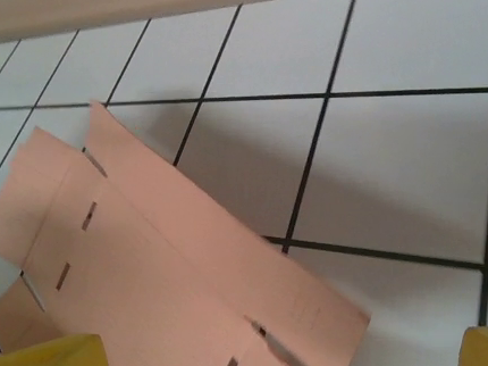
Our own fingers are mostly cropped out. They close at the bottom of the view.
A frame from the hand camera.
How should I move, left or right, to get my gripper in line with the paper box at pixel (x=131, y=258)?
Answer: left
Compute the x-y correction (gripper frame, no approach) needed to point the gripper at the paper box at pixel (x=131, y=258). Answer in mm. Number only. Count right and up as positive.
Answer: -84, -79
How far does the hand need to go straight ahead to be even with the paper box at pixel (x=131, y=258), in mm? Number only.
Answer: 146
